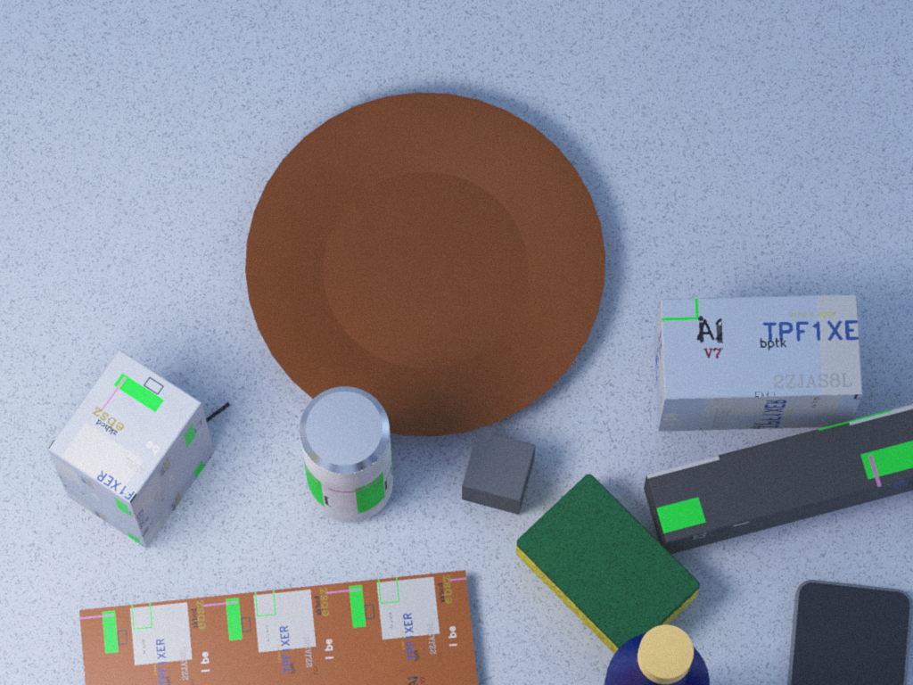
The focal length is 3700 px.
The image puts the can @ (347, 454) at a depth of 2.17m.
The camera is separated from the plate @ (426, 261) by 2.33m.
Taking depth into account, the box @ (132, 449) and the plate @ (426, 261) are 0.26m apart.
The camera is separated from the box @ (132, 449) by 2.18m.
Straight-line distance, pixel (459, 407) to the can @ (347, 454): 0.15m.
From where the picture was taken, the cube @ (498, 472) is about 2.26m away.
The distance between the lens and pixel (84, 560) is 2.29m.
